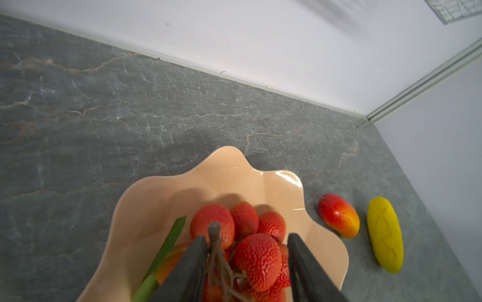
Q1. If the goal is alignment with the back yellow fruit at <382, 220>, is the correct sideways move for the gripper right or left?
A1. right

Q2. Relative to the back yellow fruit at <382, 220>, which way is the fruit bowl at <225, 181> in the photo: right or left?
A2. left

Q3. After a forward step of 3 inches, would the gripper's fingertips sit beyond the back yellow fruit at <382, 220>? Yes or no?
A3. no

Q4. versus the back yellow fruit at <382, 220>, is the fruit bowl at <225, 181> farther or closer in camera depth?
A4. closer

